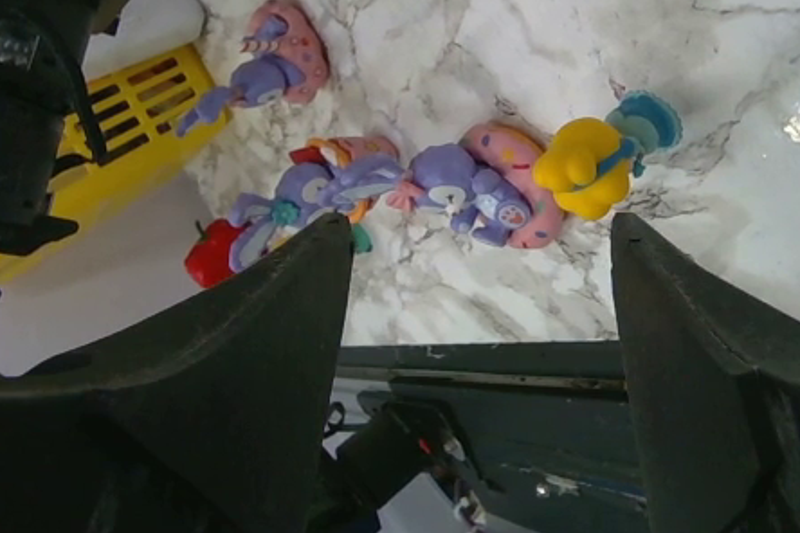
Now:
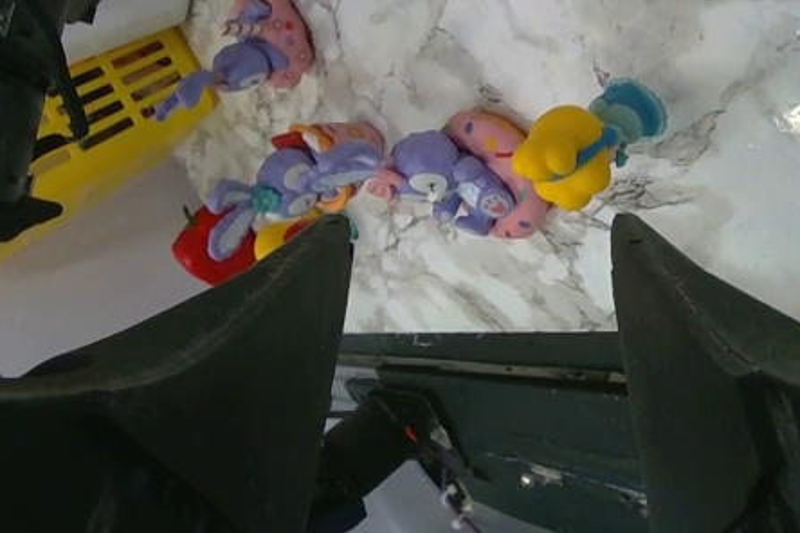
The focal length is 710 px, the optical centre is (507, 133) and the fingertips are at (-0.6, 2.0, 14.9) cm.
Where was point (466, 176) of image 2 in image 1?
[484, 188]
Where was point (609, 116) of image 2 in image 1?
[627, 127]
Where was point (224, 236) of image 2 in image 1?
[244, 250]
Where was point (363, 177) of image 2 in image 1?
[382, 190]
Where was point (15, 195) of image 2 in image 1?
[30, 217]
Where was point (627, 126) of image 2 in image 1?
[644, 138]
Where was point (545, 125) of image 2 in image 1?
[564, 136]
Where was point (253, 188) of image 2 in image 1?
[272, 202]
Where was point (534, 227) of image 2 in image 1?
[550, 238]
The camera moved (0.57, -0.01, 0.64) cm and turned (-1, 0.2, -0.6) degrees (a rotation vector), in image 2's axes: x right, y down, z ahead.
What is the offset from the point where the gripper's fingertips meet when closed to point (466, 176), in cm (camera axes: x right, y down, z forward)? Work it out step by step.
Match in image 1: (484, 188)
Lens distortion: small
With the camera's turn undone = (484, 188) rotated by (1, -0.2, 0.6) degrees = (481, 175)
Parallax in x = 481 − 466 = 15 px
Pixels from centre = 481 − 507 = -26 px
Depth = (focal length × move right − pixels from centre × move ahead) / parallax = (710 × 0.57 − (-26) × 0.64) / 15 = (404.7 − (-16.64)) / 15 = 421.34 / 15 = 28.1 cm
Right of the camera = (x − centre x) × depth / focal length = (466 − 507) × 28.1 / 710 = -1.6 cm
Down from the camera = (y − centre y) × depth / focal length = (176 − 133) × 28.1 / 710 = 1.7 cm
Offset = (right, down, depth) − fingertips = (-1.6, 1.7, 28.1) − (-0.6, 2.0, 14.9) = (-1.0, -0.3, 13.2) cm
Between the fingers? no
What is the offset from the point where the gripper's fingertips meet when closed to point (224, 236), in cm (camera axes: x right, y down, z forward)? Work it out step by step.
Match in image 1: (244, 250)
Lens distortion: small
With the camera's turn undone = (244, 250) rotated by (1, -0.2, 0.6) degrees = (241, 235)
Parallax in x = 241 − 224 = 17 px
Pixels from centre = 241 − 507 = -266 px
Depth = (focal length × move right − pixels from centre × move ahead) / parallax = (710 × 0.57 − (-266) × 0.64) / 17 = (404.7 − (-170.24)) / 17 = 574.94 / 17 = 33.8 cm
Right of the camera ≈ -13.6 cm
Down from the camera ≈ 5.0 cm
Offset = (right, down, depth) − fingertips = (-13.6, 5.0, 33.8) − (-0.6, 2.0, 14.9) = (-13.0, 3.0, 18.9) cm
Between the fingers? no
